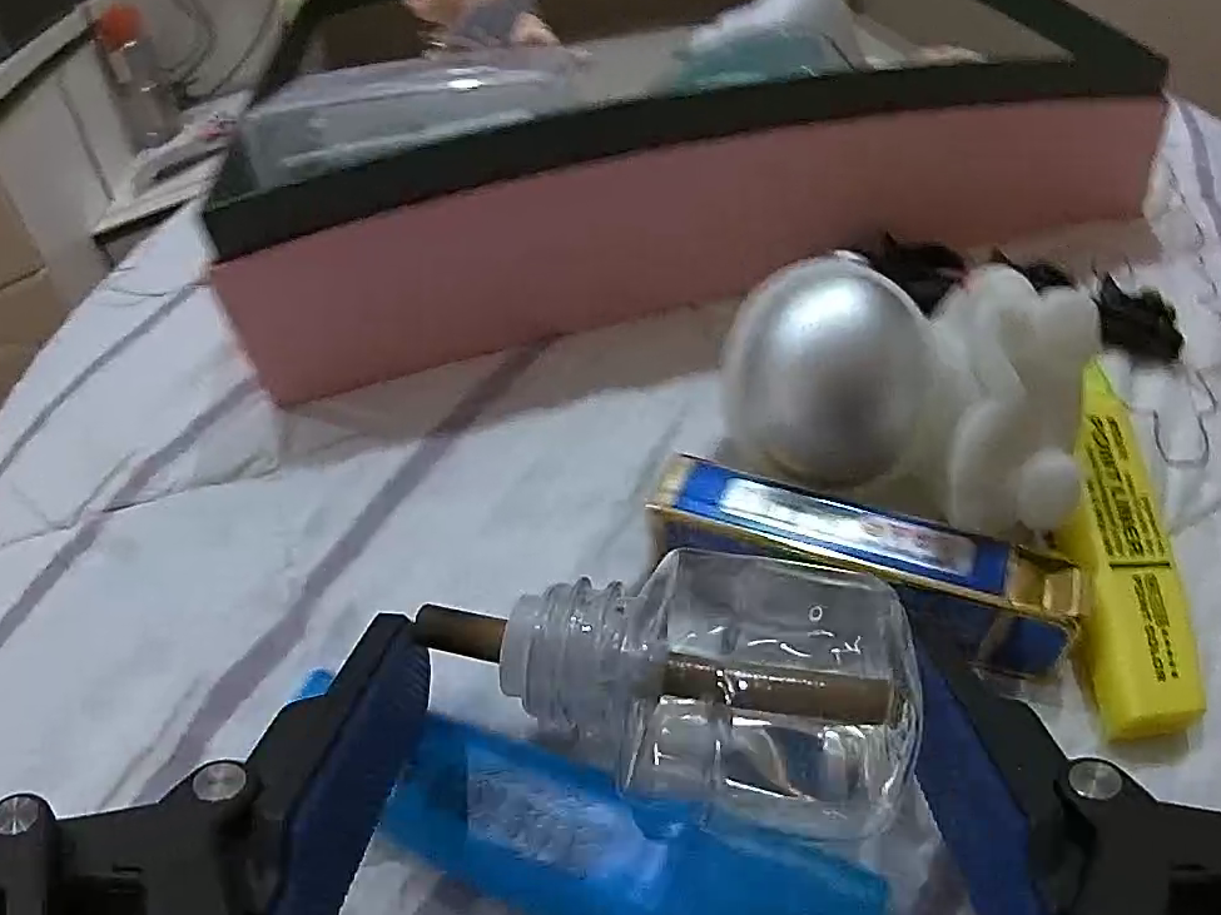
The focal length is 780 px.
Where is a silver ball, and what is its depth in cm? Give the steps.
Position in the image: (824, 352)
Endpoints: (773, 460), (887, 279)
Span in pixels = √((887 - 773)² + (460 - 279)²) = 214 px
Actual span ≈ 4.0 cm
Depth = focal length × actual span / span in pixels = 780 × 4.0 / 214 = 14.6 cm
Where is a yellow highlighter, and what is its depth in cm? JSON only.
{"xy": [1137, 646], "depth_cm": 11.3}
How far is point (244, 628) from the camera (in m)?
0.139
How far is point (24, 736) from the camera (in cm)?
11.8
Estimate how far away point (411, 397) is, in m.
0.184
